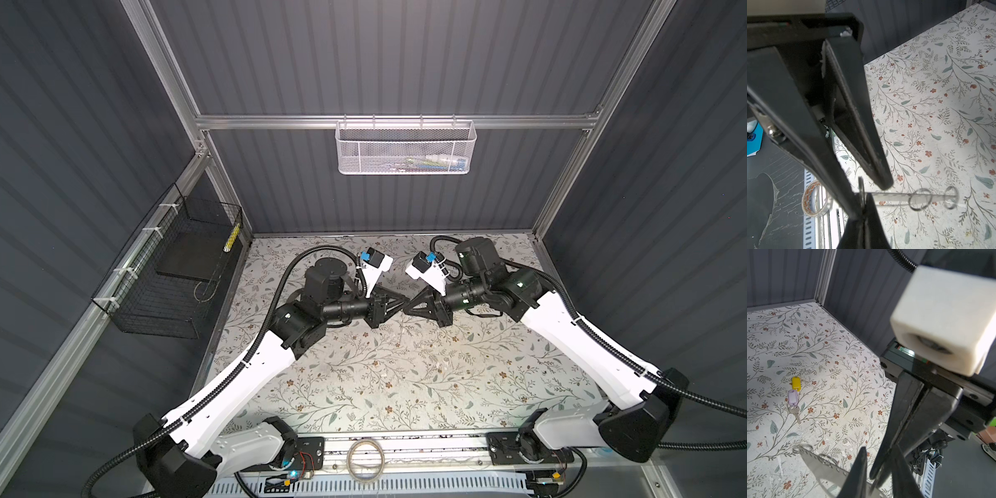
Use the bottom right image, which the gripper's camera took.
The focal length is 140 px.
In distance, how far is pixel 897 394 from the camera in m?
0.11

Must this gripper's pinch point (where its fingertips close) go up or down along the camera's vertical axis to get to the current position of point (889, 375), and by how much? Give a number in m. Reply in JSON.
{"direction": "up", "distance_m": 0.048}

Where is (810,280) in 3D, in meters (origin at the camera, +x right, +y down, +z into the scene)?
(-0.292, -0.417, 0.686)

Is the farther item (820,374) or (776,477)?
(820,374)

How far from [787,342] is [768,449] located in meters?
0.33

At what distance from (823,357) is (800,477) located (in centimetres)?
35.8

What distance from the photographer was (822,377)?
1.634ft

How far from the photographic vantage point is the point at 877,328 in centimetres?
72.5

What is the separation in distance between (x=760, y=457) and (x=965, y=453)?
2.448 feet

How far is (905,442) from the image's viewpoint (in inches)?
3.93

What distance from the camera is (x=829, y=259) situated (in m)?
0.66

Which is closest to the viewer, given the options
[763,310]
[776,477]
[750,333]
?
[776,477]

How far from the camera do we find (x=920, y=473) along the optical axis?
450 millimetres

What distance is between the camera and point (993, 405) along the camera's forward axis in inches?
3.81

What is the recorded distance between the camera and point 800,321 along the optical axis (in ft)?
1.99

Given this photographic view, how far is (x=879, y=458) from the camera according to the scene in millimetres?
104

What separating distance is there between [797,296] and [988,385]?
32.06 inches

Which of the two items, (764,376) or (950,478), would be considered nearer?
(764,376)

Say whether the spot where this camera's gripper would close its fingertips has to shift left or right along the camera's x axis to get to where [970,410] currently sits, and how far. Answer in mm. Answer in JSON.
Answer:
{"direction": "right", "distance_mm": 73}

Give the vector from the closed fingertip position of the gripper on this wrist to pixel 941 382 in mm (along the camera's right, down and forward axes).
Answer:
(46, -44, 4)

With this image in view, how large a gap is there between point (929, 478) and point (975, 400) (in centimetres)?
48.6

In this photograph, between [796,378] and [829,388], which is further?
[829,388]

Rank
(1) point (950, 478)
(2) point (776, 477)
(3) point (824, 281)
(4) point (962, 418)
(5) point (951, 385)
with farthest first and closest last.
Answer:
(3) point (824, 281)
(1) point (950, 478)
(2) point (776, 477)
(4) point (962, 418)
(5) point (951, 385)

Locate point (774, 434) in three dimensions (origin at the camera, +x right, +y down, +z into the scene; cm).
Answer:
(-22.8, 13.6, 34.4)

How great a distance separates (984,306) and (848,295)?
2.564 ft

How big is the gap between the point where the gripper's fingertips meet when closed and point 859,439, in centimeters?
36.3

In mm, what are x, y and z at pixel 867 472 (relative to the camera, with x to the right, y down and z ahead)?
(-9, 249, 376)
